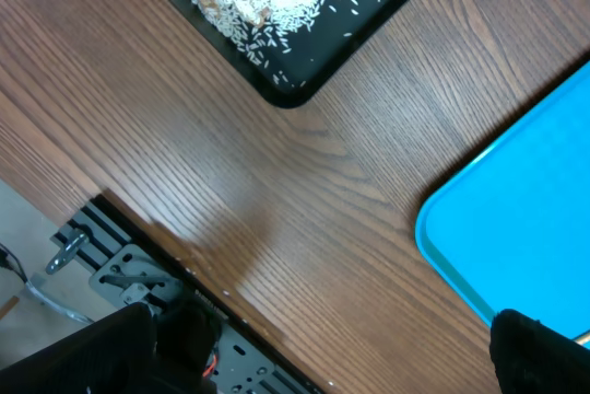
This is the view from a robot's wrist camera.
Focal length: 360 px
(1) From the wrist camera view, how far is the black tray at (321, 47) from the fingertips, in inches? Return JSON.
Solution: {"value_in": 10.3}
